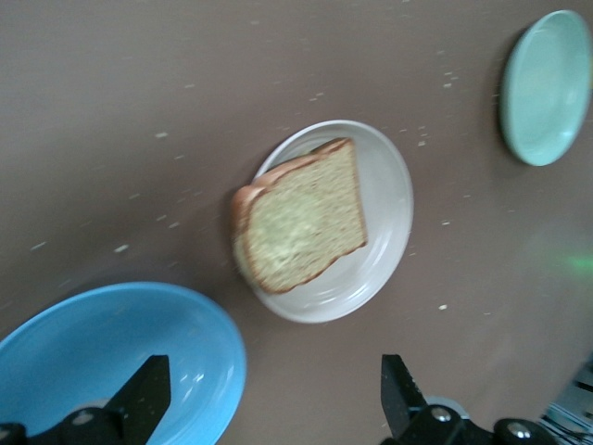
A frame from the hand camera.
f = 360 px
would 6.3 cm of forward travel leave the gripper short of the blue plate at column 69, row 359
Yes
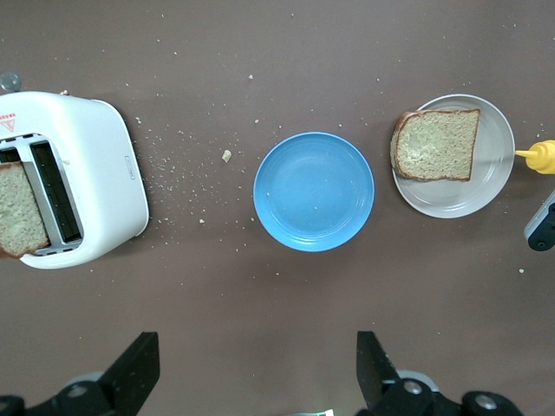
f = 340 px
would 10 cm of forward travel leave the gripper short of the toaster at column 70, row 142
Yes
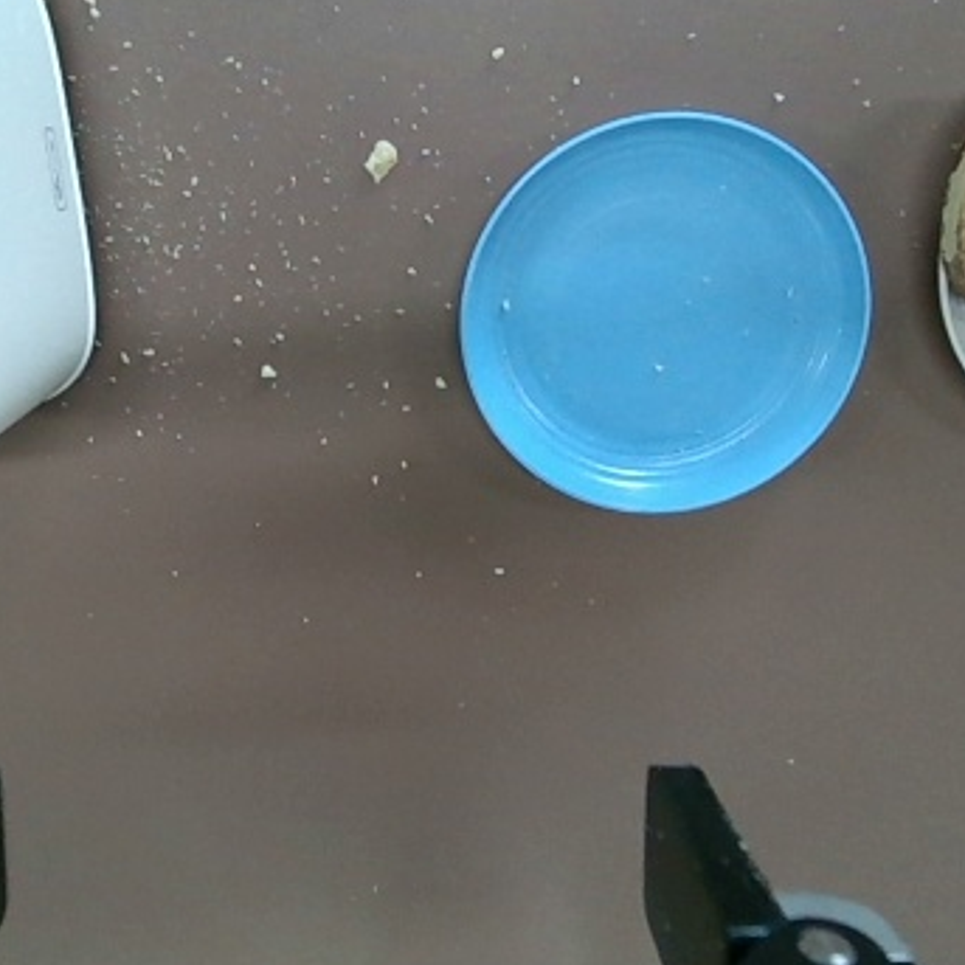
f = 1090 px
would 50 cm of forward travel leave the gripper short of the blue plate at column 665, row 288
No
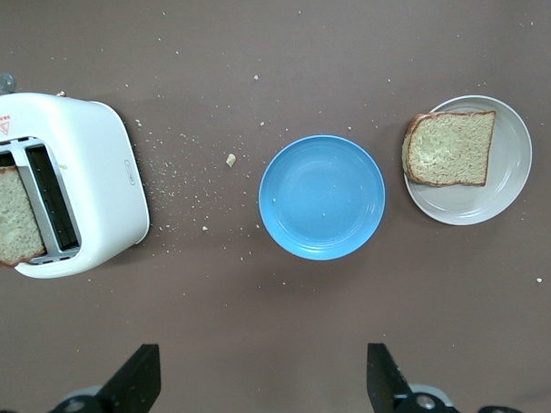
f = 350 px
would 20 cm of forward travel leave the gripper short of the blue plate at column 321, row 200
Yes
